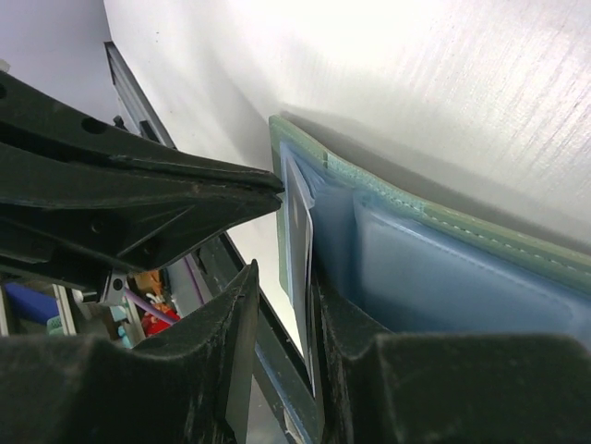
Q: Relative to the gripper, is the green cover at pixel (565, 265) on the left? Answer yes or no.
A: No
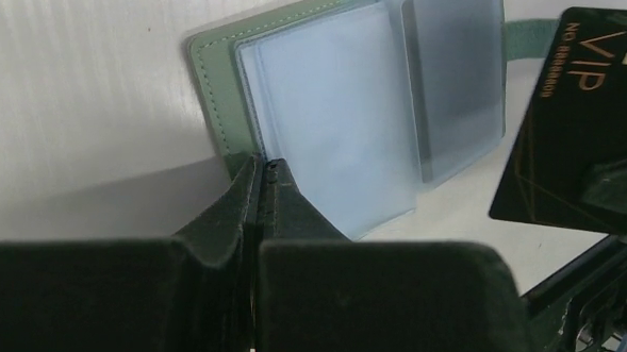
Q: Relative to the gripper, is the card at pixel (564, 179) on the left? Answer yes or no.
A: No
